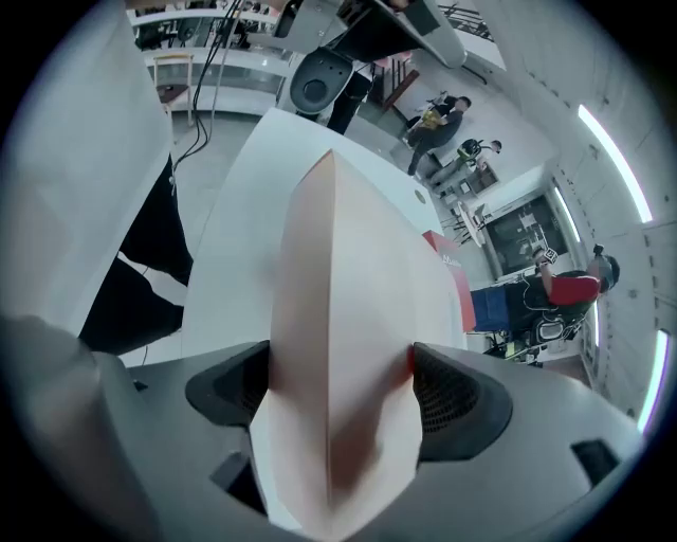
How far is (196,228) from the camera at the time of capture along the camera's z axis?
0.827 m

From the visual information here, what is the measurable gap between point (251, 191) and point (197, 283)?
14.5 centimetres

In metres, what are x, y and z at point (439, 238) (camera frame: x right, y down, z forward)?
(0.254, -0.072, 0.361)

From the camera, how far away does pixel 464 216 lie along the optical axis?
1250mm

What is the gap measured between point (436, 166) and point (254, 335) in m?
4.022

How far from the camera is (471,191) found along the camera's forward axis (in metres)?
2.552

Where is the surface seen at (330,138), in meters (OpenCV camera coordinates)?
(-0.021, -0.322, 0.334)

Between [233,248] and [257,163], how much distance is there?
0.155 m

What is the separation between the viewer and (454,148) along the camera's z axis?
2.691 m

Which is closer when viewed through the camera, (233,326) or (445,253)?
(233,326)

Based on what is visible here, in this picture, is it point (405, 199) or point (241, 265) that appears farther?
point (405, 199)

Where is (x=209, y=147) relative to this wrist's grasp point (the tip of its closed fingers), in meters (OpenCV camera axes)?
(-1.140, -1.118, 0.875)

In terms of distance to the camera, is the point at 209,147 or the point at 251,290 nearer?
the point at 251,290

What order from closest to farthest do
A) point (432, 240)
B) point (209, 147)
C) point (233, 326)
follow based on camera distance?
point (233, 326) → point (432, 240) → point (209, 147)

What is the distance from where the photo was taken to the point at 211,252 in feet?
0.517

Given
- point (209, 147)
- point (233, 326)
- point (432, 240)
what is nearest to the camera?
point (233, 326)

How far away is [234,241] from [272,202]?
3.20 inches

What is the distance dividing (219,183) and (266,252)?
1.286 metres

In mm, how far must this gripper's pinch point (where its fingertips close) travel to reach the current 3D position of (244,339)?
112

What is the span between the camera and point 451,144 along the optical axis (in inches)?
106.29

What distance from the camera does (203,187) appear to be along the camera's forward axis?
2.954ft

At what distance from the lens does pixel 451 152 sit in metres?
2.794

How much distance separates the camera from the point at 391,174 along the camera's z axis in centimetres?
43.4

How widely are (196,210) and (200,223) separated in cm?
12.2

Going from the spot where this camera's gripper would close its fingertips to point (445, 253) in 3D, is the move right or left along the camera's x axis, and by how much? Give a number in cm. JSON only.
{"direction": "right", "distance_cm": 27.9}

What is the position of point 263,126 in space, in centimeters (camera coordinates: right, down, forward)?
(-15.4, -28.8, 24.5)
